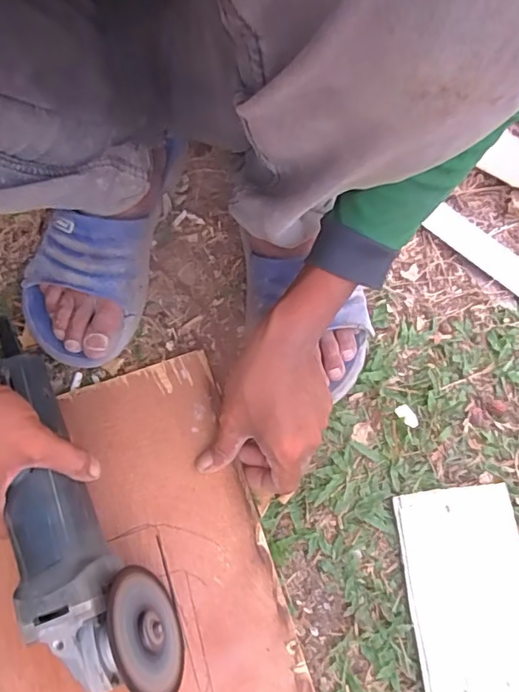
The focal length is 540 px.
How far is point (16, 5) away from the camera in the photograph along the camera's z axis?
1.040ft

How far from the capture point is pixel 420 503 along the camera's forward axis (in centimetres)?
45.6

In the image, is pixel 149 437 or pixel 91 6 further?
pixel 149 437

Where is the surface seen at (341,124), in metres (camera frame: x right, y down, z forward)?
(0.031, -0.081, 0.212)

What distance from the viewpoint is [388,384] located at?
512 mm

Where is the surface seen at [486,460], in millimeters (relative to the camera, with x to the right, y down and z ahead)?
(208, 108, 478)

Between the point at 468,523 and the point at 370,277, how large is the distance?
229mm

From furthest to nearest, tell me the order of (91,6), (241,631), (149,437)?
(149,437) → (241,631) → (91,6)

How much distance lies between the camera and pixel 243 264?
0.568m

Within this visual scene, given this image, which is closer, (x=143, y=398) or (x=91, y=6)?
(x=91, y=6)

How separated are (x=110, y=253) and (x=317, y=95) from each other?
1.139 feet

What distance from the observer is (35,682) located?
0.403m

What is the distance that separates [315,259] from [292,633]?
294mm

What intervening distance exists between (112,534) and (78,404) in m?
0.128

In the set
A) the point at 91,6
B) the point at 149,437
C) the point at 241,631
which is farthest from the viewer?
the point at 149,437

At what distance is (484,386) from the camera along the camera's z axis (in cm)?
51.0

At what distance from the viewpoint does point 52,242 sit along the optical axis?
1.734 ft

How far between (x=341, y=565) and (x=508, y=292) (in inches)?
12.67

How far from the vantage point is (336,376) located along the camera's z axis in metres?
0.494

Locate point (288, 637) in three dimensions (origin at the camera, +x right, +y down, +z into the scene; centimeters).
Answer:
(2.4, 23.6, 40.8)

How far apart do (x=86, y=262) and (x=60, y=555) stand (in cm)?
26.4

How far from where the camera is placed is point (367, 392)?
509 millimetres
